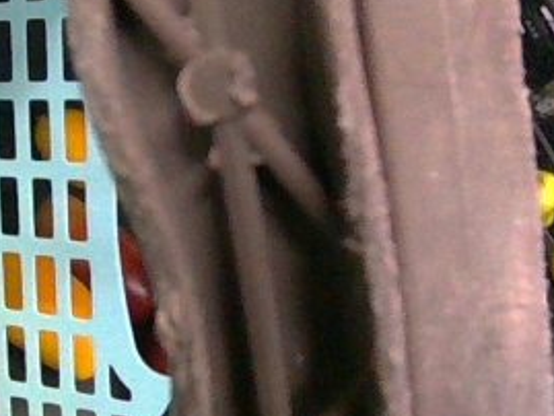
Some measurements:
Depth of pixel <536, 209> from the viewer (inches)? About 3.4 in.
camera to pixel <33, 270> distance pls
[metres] About 0.286 m.
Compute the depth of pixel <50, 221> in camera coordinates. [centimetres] About 28.8 cm.
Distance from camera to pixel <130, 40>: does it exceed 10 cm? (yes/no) No.
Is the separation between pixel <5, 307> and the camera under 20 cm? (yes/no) No.
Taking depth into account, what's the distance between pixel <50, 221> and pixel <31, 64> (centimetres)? About 5.5 cm.
